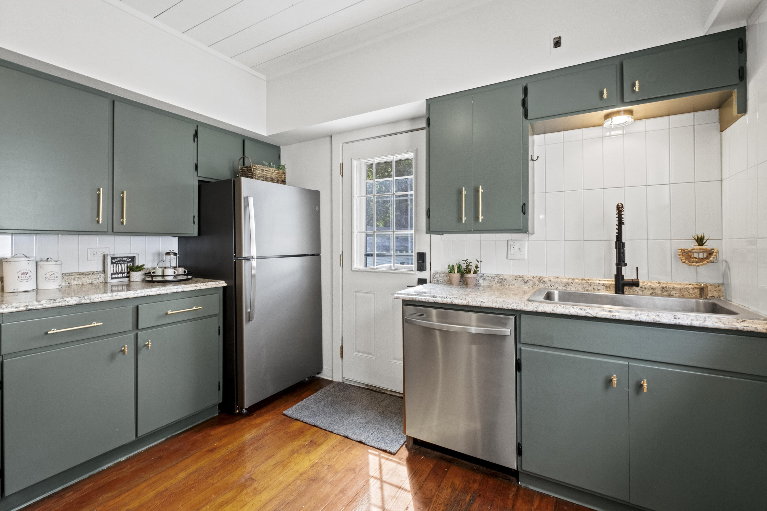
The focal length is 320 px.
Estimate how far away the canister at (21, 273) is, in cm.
188.5
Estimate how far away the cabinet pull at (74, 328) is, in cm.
160.4
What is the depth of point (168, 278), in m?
2.34
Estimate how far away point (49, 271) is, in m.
1.91
